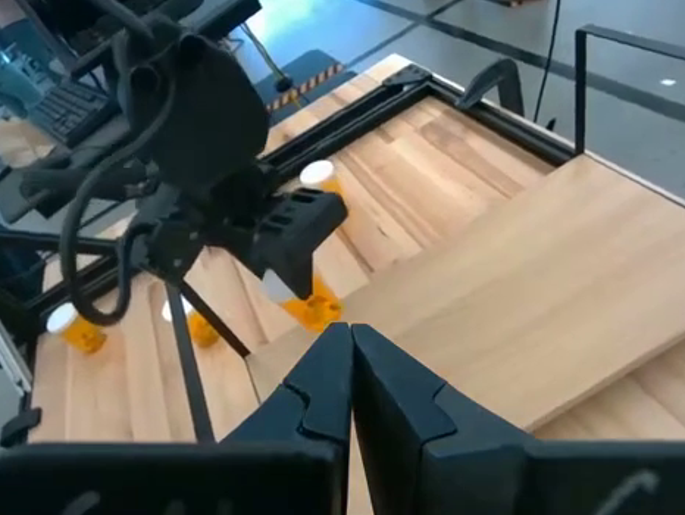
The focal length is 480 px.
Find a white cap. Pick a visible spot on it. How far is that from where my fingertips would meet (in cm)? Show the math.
Where the fingertips would meet: at (354, 340), depth ≈ 10.9 cm
White cap: at (316, 174), depth ≈ 62.2 cm
Ahead = object depth − fingertip depth = 62.2 − 10.9 = 51.3 cm
Right of the fingertips ≈ 0.0 cm
Down from the fingertips ≈ -12.8 cm
Straight-line distance = √(ahead² + right² + down²) = √(51.3² + 0.0² + (-12.8)²) = 52.9 cm
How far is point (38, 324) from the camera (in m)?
0.750
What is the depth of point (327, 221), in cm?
29.8
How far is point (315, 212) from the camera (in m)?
0.291
